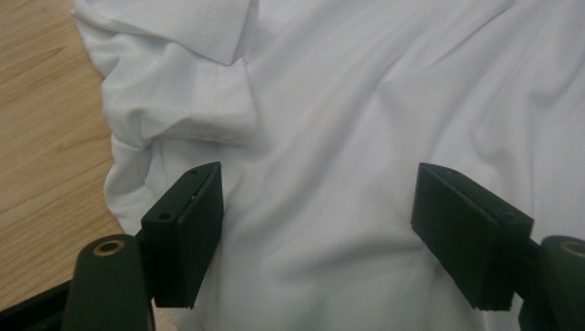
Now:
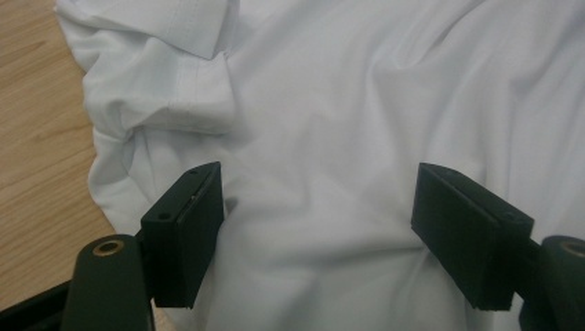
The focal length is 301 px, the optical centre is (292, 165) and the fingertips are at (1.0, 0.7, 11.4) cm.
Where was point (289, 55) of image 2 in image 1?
[312, 63]
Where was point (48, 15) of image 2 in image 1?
[66, 20]
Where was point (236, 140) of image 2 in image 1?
[256, 150]
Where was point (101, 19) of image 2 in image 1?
[120, 23]
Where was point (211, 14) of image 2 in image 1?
[233, 20]
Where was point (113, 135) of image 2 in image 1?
[132, 144]
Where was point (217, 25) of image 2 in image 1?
[239, 32]
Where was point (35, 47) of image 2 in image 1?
[53, 53]
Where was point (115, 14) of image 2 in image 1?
[134, 18]
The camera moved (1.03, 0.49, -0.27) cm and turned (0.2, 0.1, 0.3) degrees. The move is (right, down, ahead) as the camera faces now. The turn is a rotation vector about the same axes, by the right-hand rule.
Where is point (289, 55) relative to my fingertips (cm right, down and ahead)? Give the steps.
Match in image 1: (312, 63)
Lens distortion: small
With the camera's turn undone = (312, 63) rotated by (-0.2, -0.1, -0.3) degrees = (311, 64)
Parallax in x = 311 - 289 = 22 px
Pixels from centre = 311 - 292 = 19 px
Depth = (focal length · move right - pixels from centre · move ahead) / parallax = (301 · 1.03 - 19 · (-0.27)) / 22 = (310.03 - (-5.13)) / 22 = 315.16 / 22 = 14.3 cm
Right of the camera = (x - centre x) · depth / focal length = (289 - 292) · 14.3 / 301 = -0.1 cm
Down from the camera = (y - centre y) · depth / focal length = (55 - 165) · 14.3 / 301 = -5.2 cm
Offset = (right, down, depth) - fingertips = (-0.1, -5.2, 14.3) - (1.0, 0.7, 11.4) = (-1.1, -5.9, 2.9) cm
Would closing now pinch that exact spot? no
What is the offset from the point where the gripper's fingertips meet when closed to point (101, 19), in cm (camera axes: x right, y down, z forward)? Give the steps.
Match in image 1: (120, 23)
Lens distortion: small
With the camera's turn undone = (120, 23) rotated by (-0.2, -0.1, -0.3) degrees = (119, 25)
Parallax in x = 119 - 101 = 18 px
Pixels from centre = 119 - 292 = -173 px
Depth = (focal length · move right - pixels from centre · move ahead) / parallax = (301 · 1.03 - (-173) · (-0.27)) / 18 = (310.03 - 46.71) / 18 = 263.32 / 18 = 14.6 cm
Right of the camera ≈ -9.4 cm
Down from the camera ≈ -7.2 cm
Offset = (right, down, depth) - fingertips = (-9.4, -7.2, 14.6) - (1.0, 0.7, 11.4) = (-10.4, -7.9, 3.2) cm
Would closing now pinch that exact spot? no
